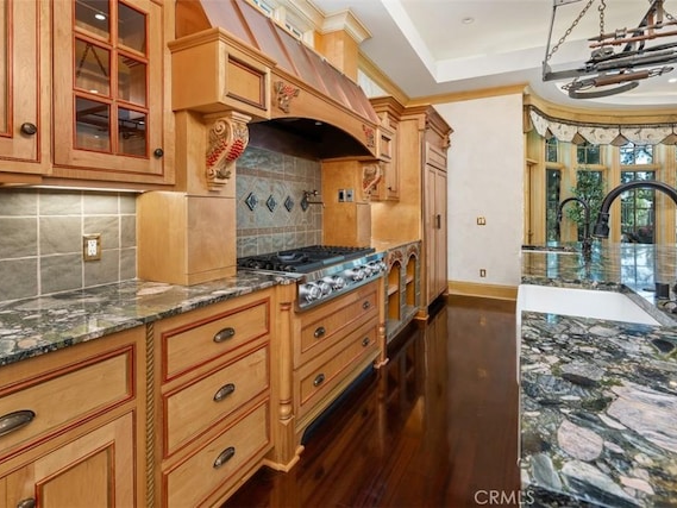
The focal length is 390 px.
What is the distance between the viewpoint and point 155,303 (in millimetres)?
1399

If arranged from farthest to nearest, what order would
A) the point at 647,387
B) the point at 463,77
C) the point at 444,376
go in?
the point at 463,77, the point at 444,376, the point at 647,387

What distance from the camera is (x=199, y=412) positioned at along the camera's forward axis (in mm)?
1455

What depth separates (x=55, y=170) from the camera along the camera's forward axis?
132cm

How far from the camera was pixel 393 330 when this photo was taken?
3625 mm

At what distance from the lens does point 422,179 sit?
4456 millimetres

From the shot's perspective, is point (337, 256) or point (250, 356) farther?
point (337, 256)

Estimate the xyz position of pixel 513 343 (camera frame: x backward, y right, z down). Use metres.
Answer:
(-3.58, 1.60, 0.82)

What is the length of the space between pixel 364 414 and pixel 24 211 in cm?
200

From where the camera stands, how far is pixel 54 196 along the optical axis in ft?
5.07

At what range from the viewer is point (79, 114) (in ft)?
4.54

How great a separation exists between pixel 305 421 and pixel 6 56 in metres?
1.92

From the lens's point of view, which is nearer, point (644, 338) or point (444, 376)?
point (644, 338)

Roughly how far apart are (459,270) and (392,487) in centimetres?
439

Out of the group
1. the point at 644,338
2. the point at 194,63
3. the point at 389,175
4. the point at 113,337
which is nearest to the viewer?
the point at 644,338

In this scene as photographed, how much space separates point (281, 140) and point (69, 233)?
1604 millimetres

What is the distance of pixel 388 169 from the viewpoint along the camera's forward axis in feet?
14.2

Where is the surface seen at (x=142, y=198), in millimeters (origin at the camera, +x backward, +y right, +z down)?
(-1841, -931, -265)

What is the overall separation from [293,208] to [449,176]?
3492mm

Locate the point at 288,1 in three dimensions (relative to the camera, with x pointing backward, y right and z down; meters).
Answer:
(-3.10, -0.40, -2.00)

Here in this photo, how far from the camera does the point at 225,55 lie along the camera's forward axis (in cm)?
163

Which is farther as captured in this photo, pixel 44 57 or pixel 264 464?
pixel 264 464

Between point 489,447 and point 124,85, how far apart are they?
2.42 m
